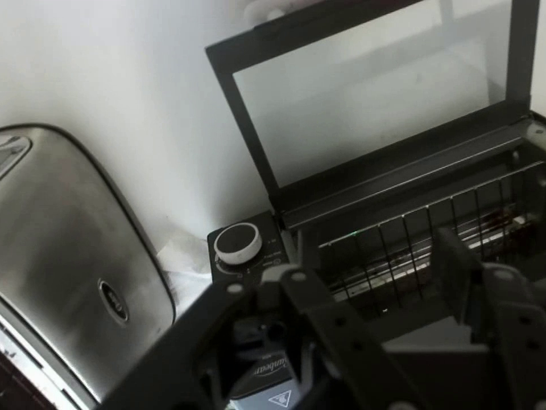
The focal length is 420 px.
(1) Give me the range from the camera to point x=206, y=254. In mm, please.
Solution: approx. 449 millimetres
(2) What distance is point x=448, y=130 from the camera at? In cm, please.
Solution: approx. 40.3 centimetres
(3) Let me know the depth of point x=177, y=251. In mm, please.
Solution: approx. 431 millimetres
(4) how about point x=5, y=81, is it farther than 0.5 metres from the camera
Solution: no
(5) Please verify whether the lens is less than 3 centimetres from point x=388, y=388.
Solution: no
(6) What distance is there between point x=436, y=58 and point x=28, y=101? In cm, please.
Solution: approx. 35.4 centimetres
